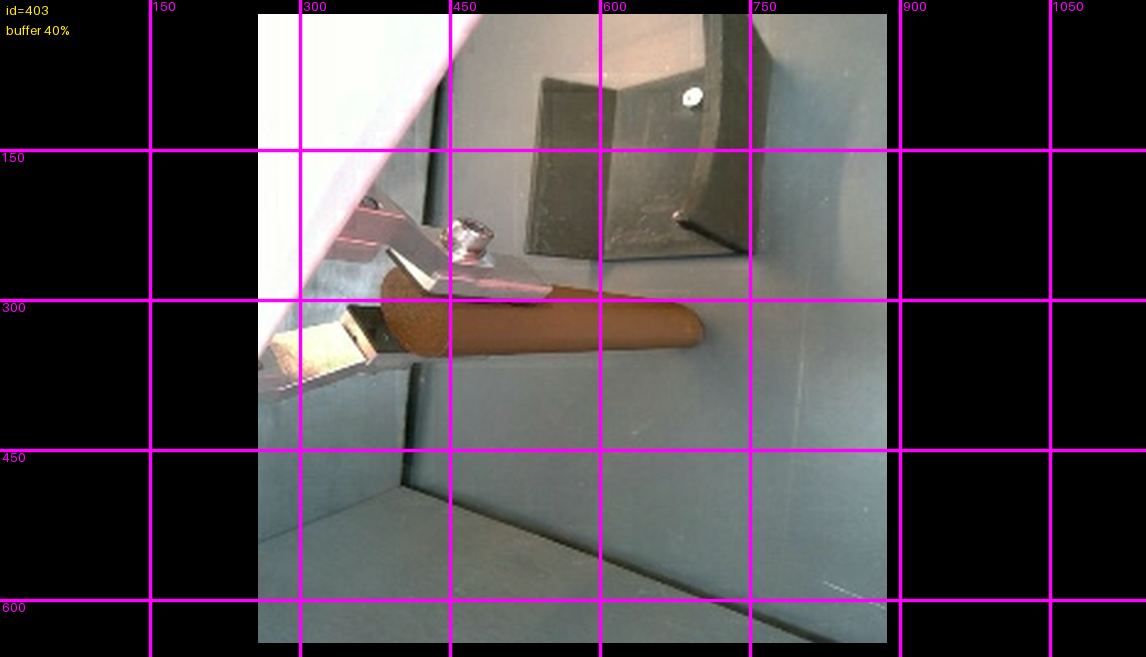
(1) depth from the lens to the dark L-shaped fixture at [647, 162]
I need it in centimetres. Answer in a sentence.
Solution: The dark L-shaped fixture at [647, 162] lies at roughly 25.4 centimetres from the camera.
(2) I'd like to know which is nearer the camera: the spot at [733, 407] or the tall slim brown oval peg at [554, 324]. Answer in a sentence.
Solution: Out of the spot at [733, 407] and the tall slim brown oval peg at [554, 324], closest to the camera is the tall slim brown oval peg at [554, 324].
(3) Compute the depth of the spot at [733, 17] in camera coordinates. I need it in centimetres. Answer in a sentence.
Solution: The spot at [733, 17] lies at roughly 18.5 centimetres from the camera.
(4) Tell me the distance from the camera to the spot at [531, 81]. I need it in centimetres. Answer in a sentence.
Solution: Measured from the camera, the spot at [531, 81] is 31.1 centimetres away.
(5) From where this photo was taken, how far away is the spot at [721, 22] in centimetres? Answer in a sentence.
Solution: In camera coordinates, the spot at [721, 22] has a depth of 17.7 centimetres.
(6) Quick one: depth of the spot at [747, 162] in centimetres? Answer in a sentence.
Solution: From the viewpoint of this photo, the spot at [747, 162] is 21.2 centimetres away.
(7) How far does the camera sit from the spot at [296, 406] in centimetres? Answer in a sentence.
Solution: The image puts the spot at [296, 406] at a depth of 34.0 centimetres.
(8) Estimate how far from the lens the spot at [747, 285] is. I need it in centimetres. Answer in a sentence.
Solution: Measured from the camera, the spot at [747, 285] is 23.0 centimetres away.
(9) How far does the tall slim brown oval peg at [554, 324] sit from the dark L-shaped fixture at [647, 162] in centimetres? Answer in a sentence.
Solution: A string stretched from the dark L-shaped fixture at [647, 162] to the tall slim brown oval peg at [554, 324] would measure 15.2 centimetres.
